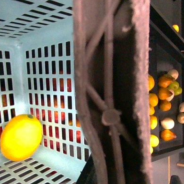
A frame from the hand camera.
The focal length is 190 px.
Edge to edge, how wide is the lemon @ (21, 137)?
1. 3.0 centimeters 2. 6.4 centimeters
2
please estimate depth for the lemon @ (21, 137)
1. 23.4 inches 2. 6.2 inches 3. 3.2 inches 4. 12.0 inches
4
